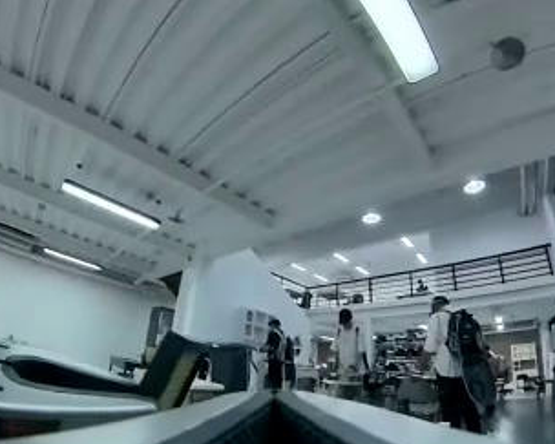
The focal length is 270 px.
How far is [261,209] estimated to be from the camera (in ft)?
10.817

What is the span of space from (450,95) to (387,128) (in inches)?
20.82

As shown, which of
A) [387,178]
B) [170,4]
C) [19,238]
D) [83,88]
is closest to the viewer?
[170,4]

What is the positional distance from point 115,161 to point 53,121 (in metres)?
0.813

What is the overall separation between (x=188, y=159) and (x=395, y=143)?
1.890 m

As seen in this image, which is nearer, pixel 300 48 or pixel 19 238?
pixel 300 48

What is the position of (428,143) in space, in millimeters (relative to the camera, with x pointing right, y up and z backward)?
(1279, 688, -2174)

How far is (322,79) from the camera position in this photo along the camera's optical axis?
1.772 meters

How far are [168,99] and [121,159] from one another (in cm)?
104.8

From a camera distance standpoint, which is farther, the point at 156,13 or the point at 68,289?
the point at 68,289

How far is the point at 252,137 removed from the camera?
231.5cm

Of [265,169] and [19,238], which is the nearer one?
[265,169]

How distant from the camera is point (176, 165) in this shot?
8.499 ft

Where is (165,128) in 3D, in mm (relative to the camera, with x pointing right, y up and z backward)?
(-960, 817, -2244)

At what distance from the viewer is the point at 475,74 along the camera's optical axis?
5.050 feet

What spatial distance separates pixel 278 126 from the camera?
2.184m

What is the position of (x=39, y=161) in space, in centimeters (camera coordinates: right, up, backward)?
(-276.6, 76.9, -261.1)

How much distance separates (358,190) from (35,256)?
5754 mm

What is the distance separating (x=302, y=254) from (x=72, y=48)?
4.588 meters

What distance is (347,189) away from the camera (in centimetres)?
272.2

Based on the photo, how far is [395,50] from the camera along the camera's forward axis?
1.212 metres

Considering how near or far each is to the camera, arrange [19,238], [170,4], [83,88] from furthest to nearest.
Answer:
1. [19,238]
2. [83,88]
3. [170,4]

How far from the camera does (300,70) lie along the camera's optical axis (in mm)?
1722
